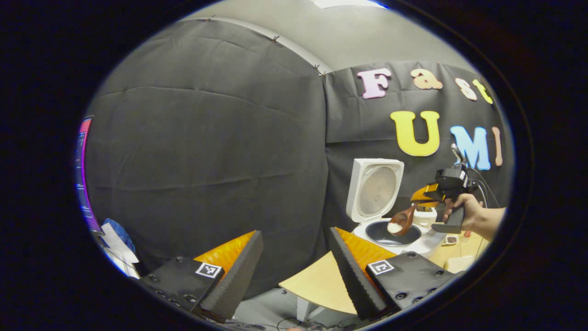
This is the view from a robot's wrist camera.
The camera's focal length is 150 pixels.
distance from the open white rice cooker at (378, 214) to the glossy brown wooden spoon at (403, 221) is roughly 17.7 centimeters
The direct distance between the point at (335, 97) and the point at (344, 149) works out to 53.0 centimeters.
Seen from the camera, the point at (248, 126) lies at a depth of 63.5 centimeters.
